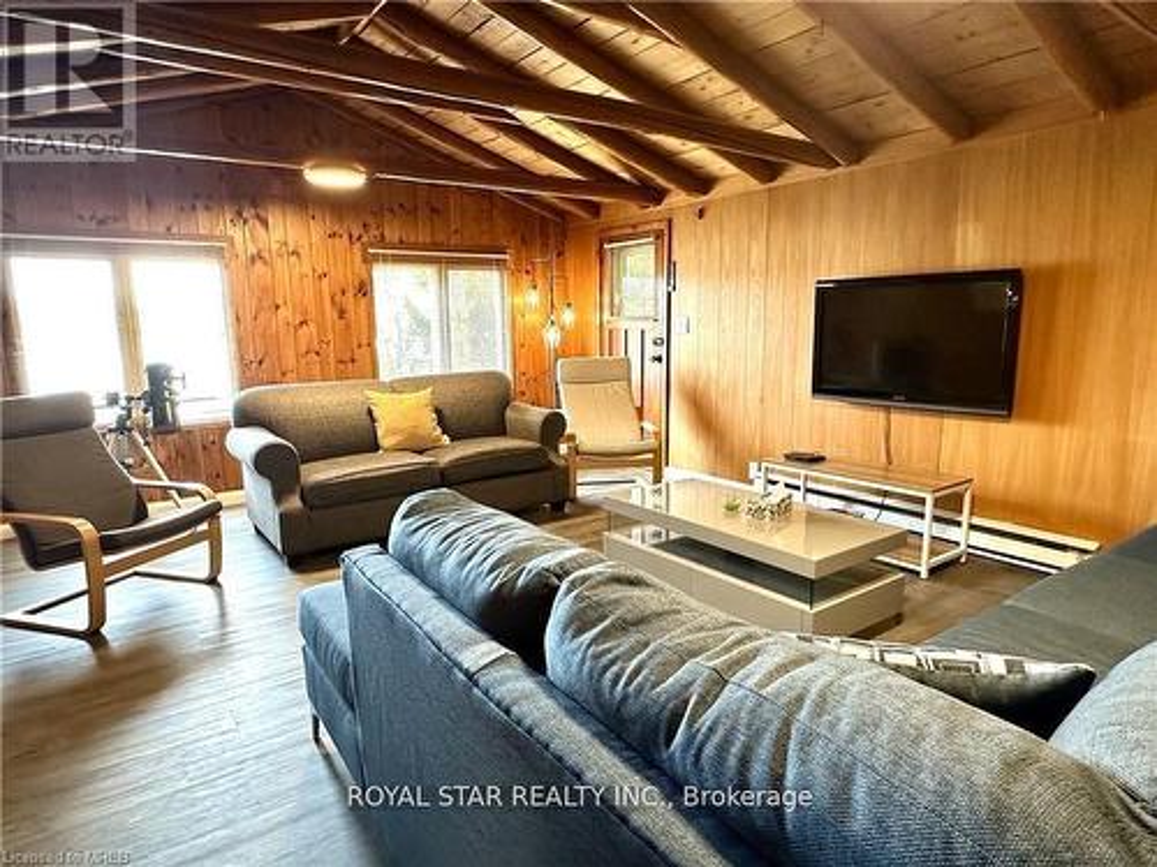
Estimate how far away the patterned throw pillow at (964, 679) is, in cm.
84.9
